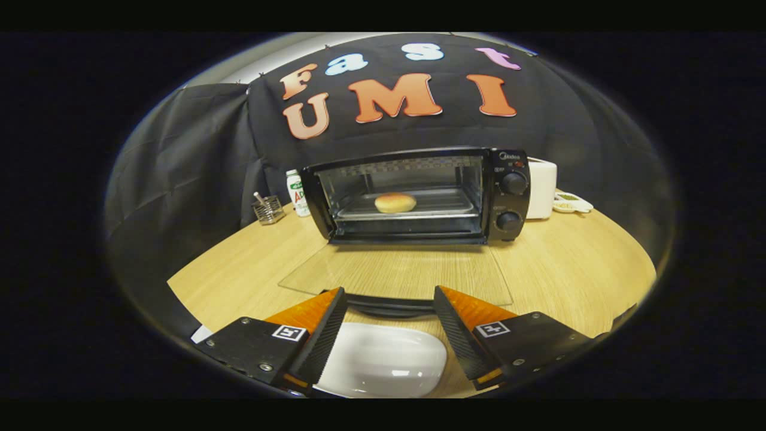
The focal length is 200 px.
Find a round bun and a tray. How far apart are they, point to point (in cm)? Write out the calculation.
Round bun: pixel (395, 202), depth ≈ 32.7 cm
Tray: pixel (443, 206), depth ≈ 32.3 cm
Difference in the image plane ≈ 8.3 cm
Depth difference = 32.7 − 32.3 = 0.4 cm
Straight-line distance = √(difference in the image plane² + depth difference²) = √(8.3² + 0.4²) = 8.3 cm
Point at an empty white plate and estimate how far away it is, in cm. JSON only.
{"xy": [383, 359], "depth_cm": 15.1}
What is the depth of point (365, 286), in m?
0.277
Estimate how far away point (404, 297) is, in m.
0.249
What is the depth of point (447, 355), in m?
0.148
